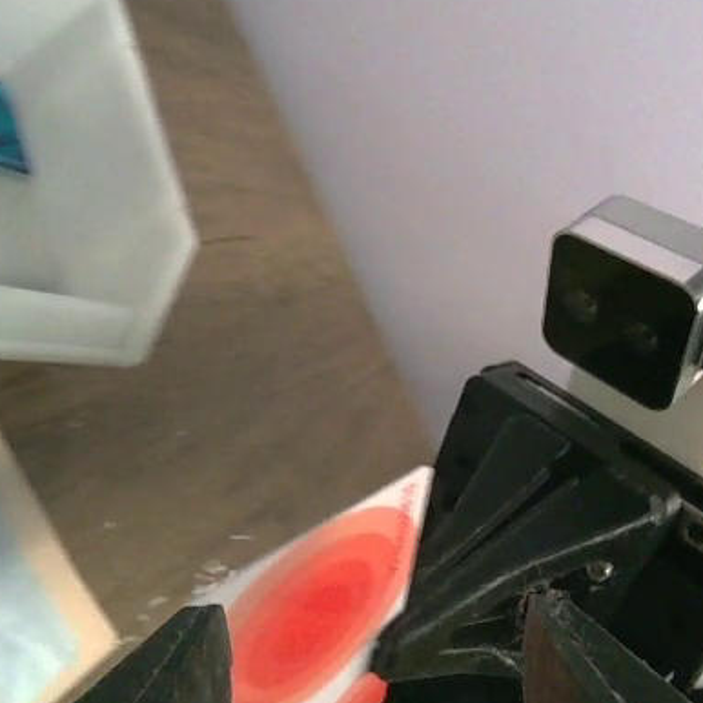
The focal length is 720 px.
Estimate how far the white bin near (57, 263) sits to the left or right of the gripper tips. [mm]

left 159

how far till the fingertips are even with the white bin
[mm] Digits only.

276

